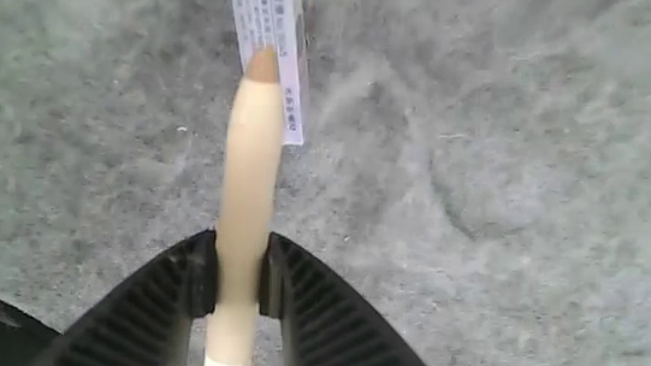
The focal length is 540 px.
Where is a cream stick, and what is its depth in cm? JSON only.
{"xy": [254, 143], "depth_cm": 11.4}
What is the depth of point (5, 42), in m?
0.164
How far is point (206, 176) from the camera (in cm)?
19.4
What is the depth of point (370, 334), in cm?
9.8
